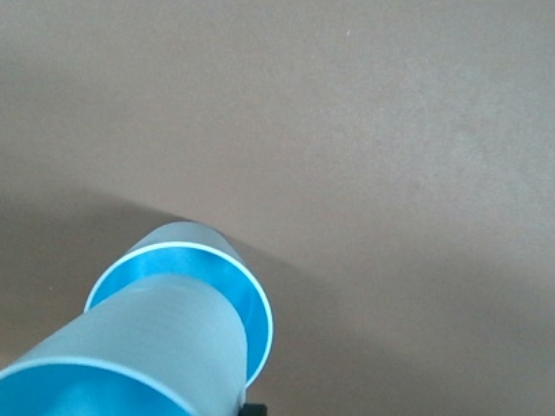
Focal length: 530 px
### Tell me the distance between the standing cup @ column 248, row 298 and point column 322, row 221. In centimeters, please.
5.9

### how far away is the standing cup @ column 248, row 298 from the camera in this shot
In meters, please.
0.282

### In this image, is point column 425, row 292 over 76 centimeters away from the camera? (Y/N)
N.

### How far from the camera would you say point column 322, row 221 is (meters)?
0.292

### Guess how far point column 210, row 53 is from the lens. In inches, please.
10.5

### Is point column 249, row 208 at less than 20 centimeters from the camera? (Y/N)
N.

